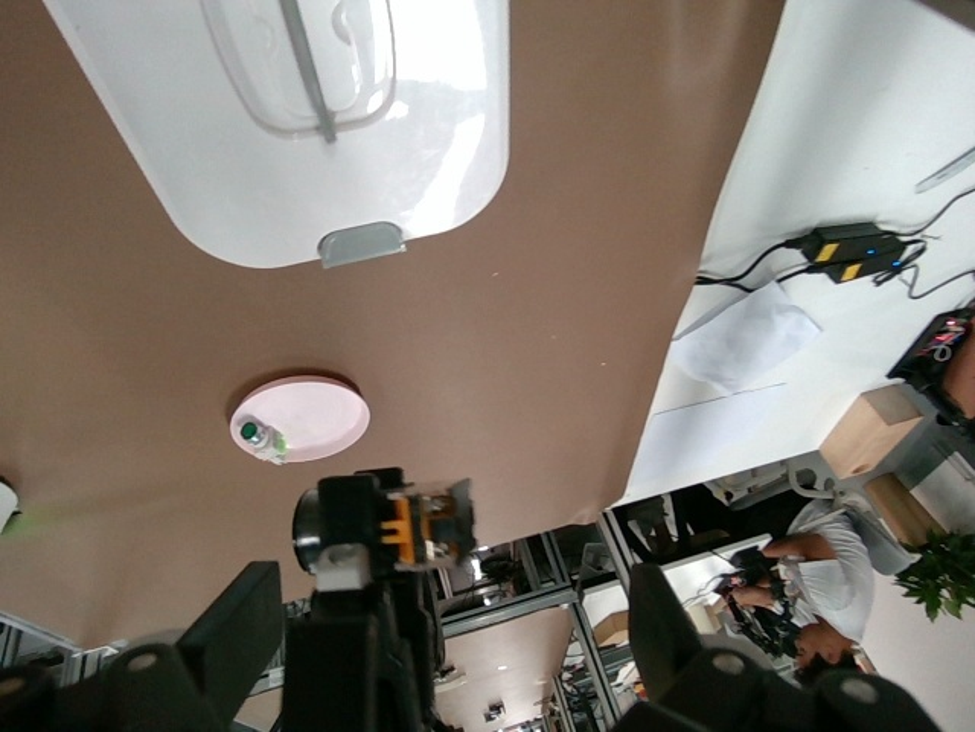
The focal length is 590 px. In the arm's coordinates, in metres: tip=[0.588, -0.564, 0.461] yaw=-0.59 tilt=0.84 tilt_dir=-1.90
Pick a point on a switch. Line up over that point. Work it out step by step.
Switch: pixel (401, 529)
Where the gripper would land: (328, 87)
Offset right in the image ≈ -0.015 m, after correcting for the viewing angle (in raw pixels, the point is right of the landing spot)
Offset up in the image ≈ -0.107 m
Image right, in the arm's axes = (cos(yaw), sin(yaw)) = (cos(-0.59), sin(-0.59)) = (0.831, -0.556)
Image up, in the arm's axes = (-sin(yaw), cos(yaw)) = (0.556, 0.831)
Move = offset right · image right + offset up · image up = -0.015 · (0.831, -0.556) + (-0.107) · (0.556, 0.831) = (-0.072, -0.081) m
New position = tip + move = (0.588, -0.564) + (-0.072, -0.081) = (0.516, -0.645) m
Distance to move = √((-0.072)² + (-0.081)²) = 0.108 m
Lined up before the move (within 0.02 m)? 0.108 ≥ 0.02, so no
